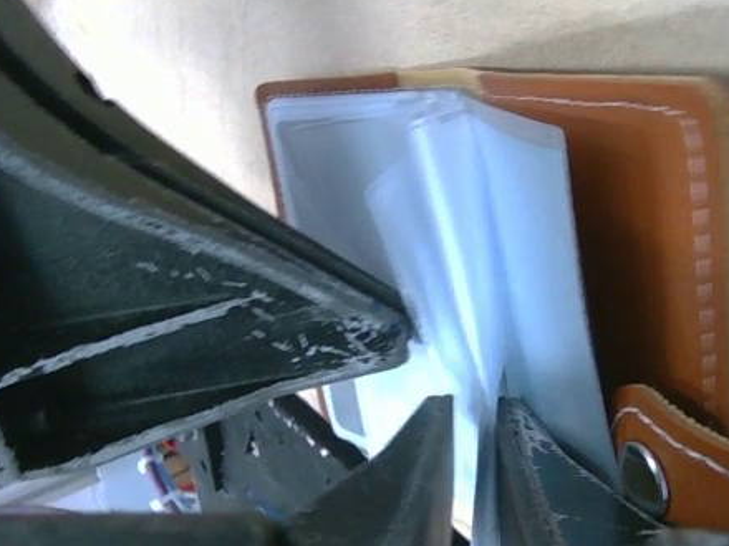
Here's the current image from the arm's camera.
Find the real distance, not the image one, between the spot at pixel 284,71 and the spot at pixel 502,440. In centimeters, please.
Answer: 12.9 centimeters
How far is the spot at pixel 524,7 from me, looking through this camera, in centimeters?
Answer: 12.4 centimeters
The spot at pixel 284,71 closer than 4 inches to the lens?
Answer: no
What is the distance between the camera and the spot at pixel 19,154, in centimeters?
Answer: 12.2 centimeters
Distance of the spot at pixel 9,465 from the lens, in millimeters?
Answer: 144 millimeters
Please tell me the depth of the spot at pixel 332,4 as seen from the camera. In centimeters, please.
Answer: 17.4 centimeters
